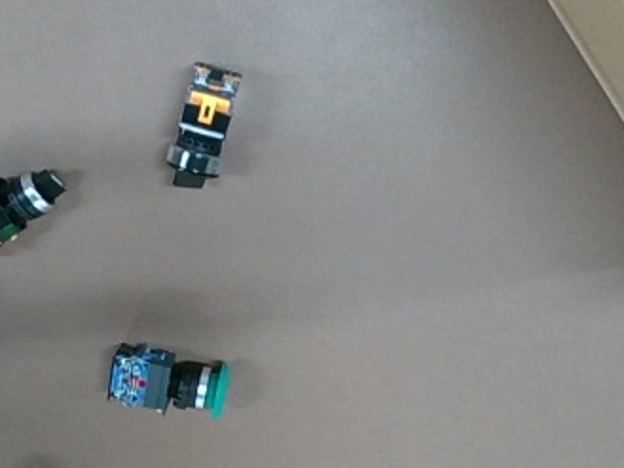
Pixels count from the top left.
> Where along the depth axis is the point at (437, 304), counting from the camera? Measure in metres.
~0.508 meters.
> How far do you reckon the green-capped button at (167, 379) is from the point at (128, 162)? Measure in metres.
~0.146 meters.
